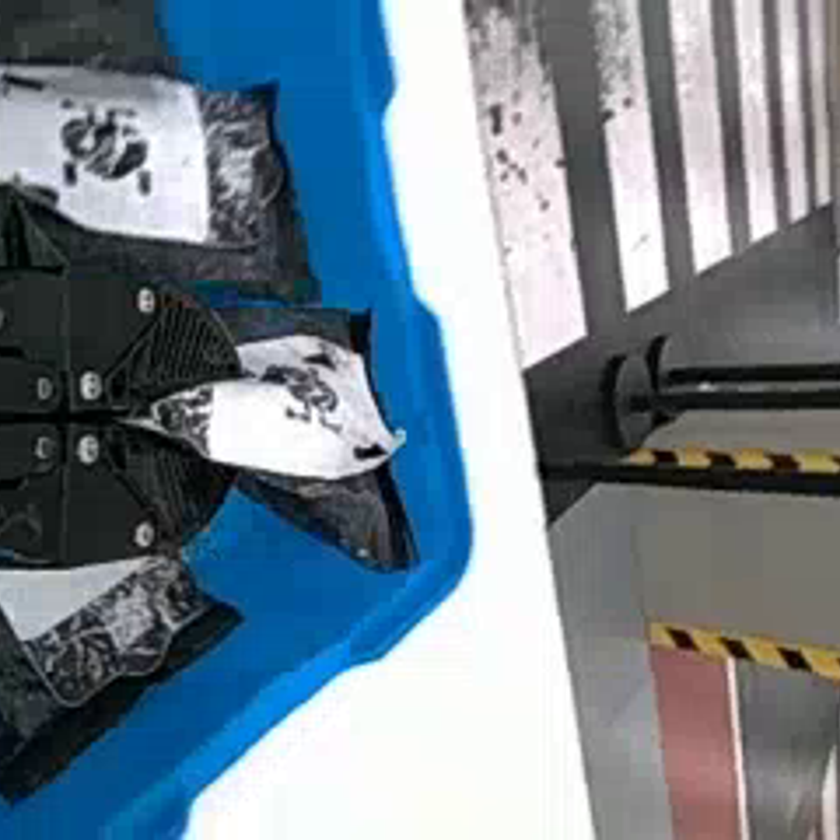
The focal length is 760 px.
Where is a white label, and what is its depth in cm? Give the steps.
Position in the image: (92, 134)
Edge pixels: (86, 225), (100, 71)
Apparent size = √((100 - 86)² + (225 - 71)²) = 155 px
True size ≈ 4.8 cm
Distance from the camera = focal length · true size / apparent size = 760 · 4.8 / 155 = 23.5 cm
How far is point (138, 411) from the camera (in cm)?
16.7
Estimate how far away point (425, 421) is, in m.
0.318
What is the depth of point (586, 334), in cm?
230.4
